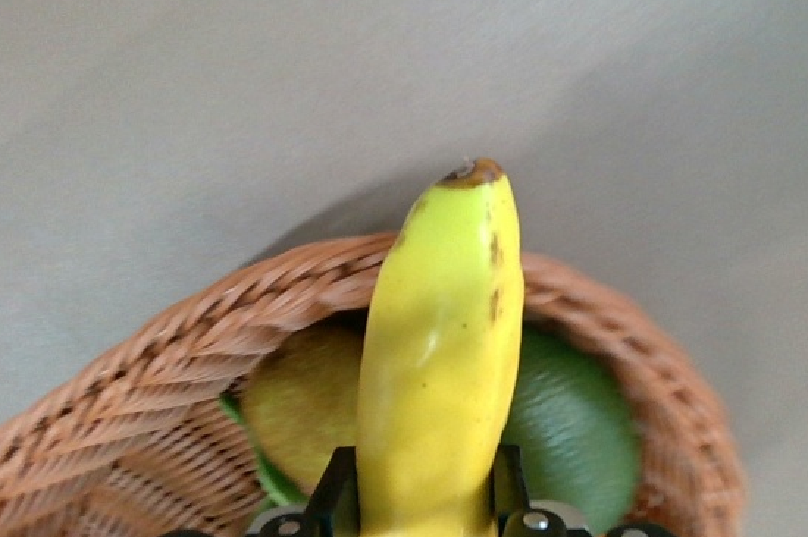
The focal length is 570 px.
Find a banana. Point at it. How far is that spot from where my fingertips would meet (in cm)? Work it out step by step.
Where the fingertips would meet: at (425, 474), depth ≈ 16.4 cm
Banana: at (445, 310), depth ≈ 13.2 cm
Forward = object depth − fingertip depth = 13.2 − 16.4 = -3.2 cm
Right of the fingertips ≈ 0.7 cm
Down from the fingertips ≈ -5.0 cm
Straight-line distance = √(forward² + right² + down²) = √((-3.2)² + 0.7² + (-5.0)²) = 6.0 cm
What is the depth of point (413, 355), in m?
0.13
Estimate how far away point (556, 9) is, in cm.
22.0
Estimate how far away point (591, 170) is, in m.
0.24
